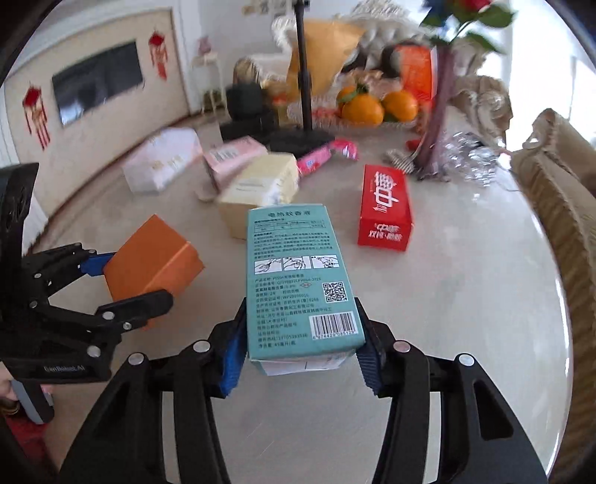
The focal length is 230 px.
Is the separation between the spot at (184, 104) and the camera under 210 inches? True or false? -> true
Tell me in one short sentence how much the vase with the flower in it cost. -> I can't tell the vase's price from the photo.
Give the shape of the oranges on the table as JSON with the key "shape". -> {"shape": "round"}
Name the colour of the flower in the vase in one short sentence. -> The flower is red.
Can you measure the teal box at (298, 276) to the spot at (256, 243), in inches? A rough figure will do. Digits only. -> 1
